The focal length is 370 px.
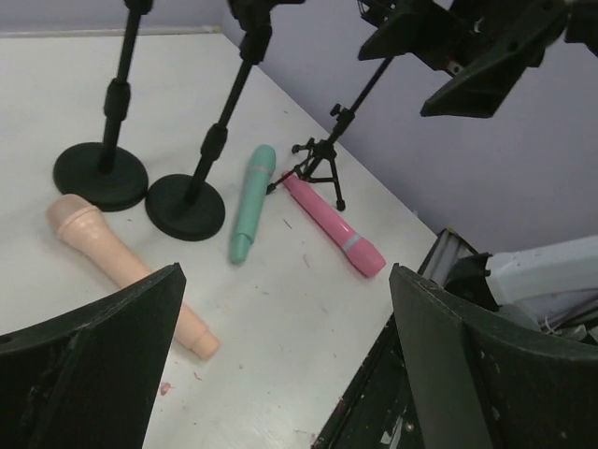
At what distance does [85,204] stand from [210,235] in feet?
0.519

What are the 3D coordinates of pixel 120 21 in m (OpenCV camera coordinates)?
(-0.347, -0.397, 0.692)

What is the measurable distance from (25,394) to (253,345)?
0.394m

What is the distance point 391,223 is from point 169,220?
0.447 m

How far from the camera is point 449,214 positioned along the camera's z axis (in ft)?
2.712

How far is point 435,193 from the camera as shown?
82.2 cm

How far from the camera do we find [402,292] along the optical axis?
134mm

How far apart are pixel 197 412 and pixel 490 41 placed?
44.9cm

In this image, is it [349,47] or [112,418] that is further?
[349,47]

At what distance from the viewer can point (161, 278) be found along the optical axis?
128 millimetres

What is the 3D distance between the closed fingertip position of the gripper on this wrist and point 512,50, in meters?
0.276

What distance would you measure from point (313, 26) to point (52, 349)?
87.0cm

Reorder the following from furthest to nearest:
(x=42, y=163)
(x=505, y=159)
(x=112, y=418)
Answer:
(x=505, y=159)
(x=42, y=163)
(x=112, y=418)

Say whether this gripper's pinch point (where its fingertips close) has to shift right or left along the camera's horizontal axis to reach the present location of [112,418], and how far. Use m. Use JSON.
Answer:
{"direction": "left", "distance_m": 0.043}

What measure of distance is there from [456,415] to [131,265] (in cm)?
37.3

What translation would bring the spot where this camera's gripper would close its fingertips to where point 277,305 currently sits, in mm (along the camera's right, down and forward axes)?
(-25, 84, 344)

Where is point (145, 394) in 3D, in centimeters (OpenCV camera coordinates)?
(-4.9, 5.2, 11.4)

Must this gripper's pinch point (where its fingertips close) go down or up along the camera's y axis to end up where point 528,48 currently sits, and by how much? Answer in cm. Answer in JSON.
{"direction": "up", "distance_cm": 16.1}

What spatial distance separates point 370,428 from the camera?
44.9 cm

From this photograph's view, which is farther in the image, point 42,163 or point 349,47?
point 349,47

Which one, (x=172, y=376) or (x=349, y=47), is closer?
(x=172, y=376)

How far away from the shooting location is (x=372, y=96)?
80.1cm

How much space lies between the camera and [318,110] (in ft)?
2.890

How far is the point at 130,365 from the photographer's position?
4.08 inches

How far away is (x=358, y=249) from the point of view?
23.31 inches

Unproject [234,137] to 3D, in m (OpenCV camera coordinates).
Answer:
(-0.121, -0.165, 0.664)

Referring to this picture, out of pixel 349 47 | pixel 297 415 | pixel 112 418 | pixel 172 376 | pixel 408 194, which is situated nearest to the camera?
pixel 112 418
